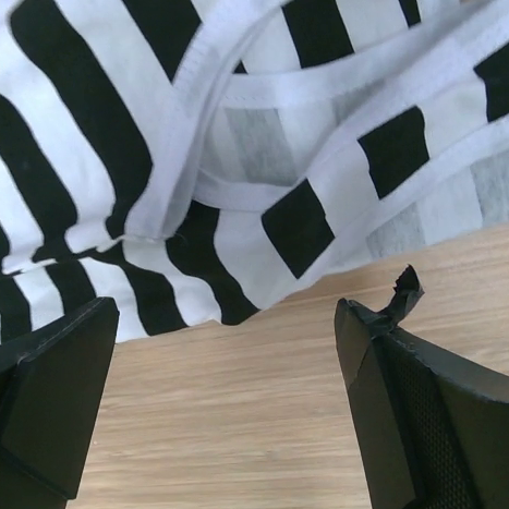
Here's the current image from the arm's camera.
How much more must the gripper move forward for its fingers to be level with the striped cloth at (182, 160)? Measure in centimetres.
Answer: Approx. 5 cm.
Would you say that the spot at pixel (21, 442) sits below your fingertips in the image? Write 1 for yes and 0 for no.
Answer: 1.
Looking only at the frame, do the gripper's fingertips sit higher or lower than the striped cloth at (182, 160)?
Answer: Lower.
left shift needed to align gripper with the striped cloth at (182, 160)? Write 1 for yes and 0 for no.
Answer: 1
